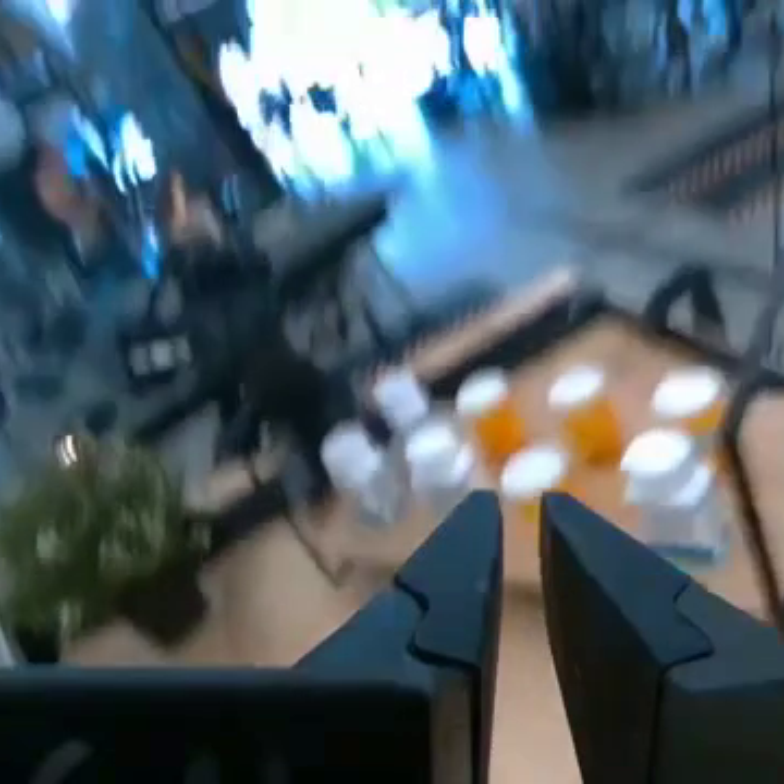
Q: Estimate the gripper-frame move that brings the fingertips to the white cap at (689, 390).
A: Move 14.6 centimetres right, 11.1 centimetres down and 35.5 centimetres forward.
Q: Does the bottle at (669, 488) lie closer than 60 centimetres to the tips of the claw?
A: Yes
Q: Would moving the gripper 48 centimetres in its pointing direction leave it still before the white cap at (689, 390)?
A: No
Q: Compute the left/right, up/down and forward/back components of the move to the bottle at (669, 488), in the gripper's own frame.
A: Using the gripper's own axes, the move from the fingertips to the bottle at (669, 488) is 11.2 centimetres right, 14.0 centimetres down and 27.0 centimetres forward.
